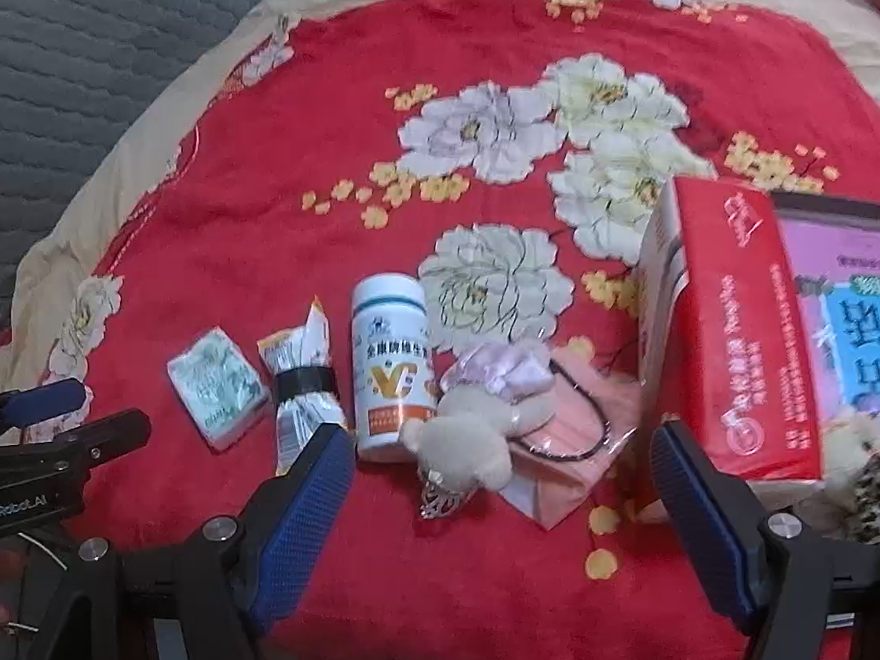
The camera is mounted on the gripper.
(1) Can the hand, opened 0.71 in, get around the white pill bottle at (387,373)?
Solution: no
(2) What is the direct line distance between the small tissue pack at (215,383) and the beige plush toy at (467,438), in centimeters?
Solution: 18.9 cm
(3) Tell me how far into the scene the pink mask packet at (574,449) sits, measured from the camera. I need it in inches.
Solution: 9.4 in
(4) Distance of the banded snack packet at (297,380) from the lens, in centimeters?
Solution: 27.5 cm
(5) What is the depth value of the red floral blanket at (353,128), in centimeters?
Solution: 46.2 cm
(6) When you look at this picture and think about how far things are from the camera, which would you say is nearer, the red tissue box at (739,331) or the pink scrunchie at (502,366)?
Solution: the red tissue box
